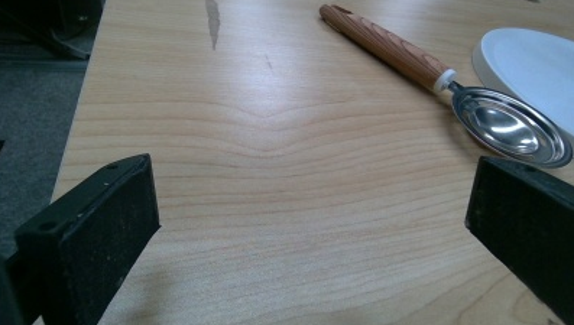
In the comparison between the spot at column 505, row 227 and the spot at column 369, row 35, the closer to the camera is the spot at column 505, row 227.
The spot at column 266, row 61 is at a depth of 0.207 m.
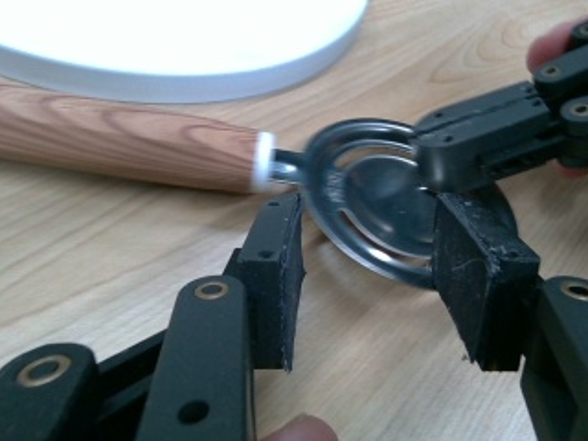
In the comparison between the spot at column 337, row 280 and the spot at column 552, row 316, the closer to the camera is the spot at column 552, row 316.
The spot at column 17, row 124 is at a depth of 0.106 m.
